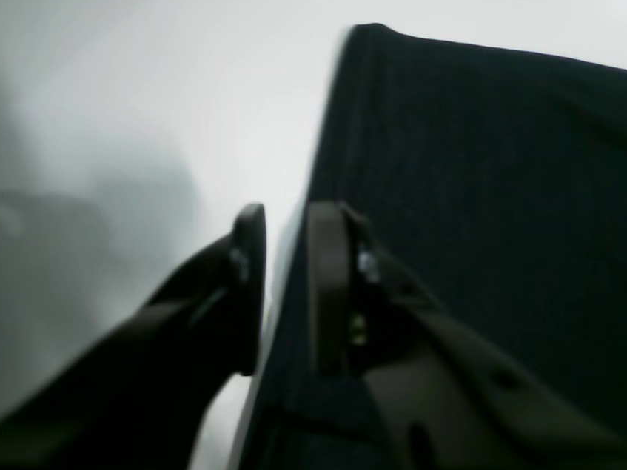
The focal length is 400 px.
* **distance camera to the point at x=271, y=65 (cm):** 23
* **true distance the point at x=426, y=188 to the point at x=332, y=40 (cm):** 10
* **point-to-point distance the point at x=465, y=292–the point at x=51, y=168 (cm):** 24
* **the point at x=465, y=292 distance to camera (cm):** 20
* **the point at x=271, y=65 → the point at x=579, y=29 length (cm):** 16
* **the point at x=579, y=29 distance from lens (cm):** 21
